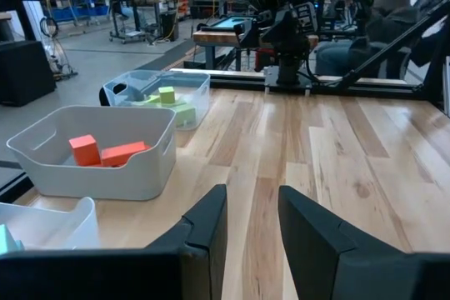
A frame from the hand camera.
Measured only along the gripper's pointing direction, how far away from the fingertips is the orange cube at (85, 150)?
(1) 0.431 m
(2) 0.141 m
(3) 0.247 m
3
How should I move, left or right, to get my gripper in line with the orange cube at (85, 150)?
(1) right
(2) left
2
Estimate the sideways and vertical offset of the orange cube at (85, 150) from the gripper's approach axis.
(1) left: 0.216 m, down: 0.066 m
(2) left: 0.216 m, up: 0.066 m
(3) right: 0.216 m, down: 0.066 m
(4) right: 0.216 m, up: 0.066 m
1
